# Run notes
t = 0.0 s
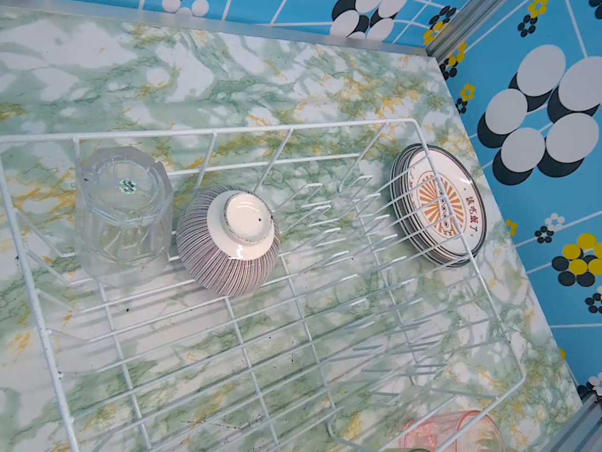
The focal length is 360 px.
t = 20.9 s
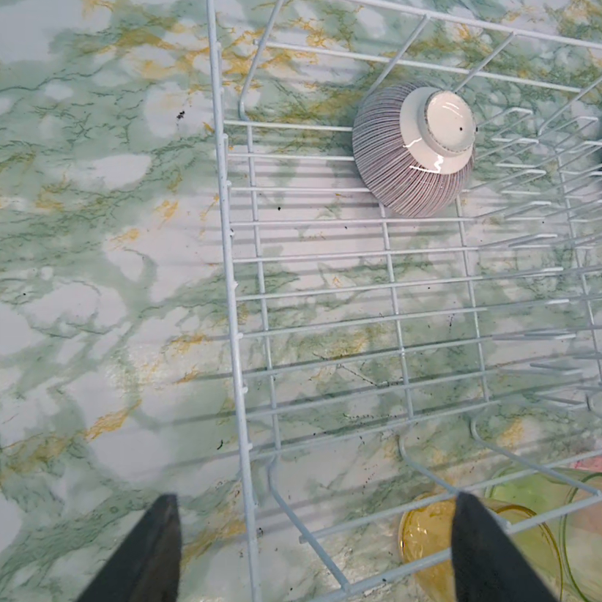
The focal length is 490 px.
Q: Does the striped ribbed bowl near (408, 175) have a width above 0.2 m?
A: no
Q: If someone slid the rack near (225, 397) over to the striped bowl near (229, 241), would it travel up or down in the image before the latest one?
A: up
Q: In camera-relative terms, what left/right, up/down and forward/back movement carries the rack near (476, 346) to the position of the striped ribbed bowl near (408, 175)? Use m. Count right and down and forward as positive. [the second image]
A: (-0.076, -0.140, -0.069)
